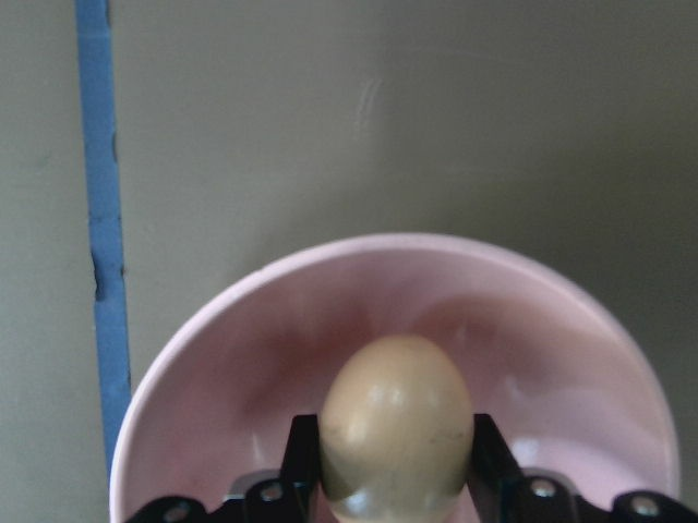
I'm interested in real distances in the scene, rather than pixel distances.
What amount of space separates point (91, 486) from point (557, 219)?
0.593 ft

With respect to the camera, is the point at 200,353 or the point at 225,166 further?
the point at 225,166

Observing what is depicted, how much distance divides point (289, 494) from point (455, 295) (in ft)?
0.221

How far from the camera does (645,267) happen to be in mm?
167

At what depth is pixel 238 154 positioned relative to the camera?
0.155 meters

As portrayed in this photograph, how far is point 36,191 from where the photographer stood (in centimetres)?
15.5

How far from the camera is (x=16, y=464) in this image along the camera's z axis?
0.170 m

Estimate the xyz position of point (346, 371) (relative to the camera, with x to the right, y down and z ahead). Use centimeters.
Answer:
(-0.2, 3.0, 13.8)

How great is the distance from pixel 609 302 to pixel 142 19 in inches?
6.76

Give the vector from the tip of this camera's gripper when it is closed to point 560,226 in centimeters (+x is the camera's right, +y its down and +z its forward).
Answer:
(5.5, -7.0, 0.3)

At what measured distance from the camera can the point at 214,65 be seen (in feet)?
0.495

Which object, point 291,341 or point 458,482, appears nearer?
point 458,482

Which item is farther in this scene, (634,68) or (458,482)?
(634,68)

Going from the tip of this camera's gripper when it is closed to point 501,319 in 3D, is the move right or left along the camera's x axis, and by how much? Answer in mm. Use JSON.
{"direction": "right", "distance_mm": 30}

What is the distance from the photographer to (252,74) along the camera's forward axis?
15.2cm

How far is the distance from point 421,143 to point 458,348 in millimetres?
65

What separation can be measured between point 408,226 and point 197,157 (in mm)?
69

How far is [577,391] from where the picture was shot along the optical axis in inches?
5.47

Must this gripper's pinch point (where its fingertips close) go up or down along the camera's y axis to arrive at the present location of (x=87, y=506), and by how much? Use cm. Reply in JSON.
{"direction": "down", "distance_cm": 2.7}

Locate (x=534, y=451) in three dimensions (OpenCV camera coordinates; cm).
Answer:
(5.6, 5.9, 15.7)

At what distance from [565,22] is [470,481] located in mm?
139

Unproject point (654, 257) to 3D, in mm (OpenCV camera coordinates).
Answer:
(100, -1, 167)

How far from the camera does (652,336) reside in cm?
17.1

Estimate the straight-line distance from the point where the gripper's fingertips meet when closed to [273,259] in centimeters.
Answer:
7.0

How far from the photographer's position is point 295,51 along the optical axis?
151 millimetres
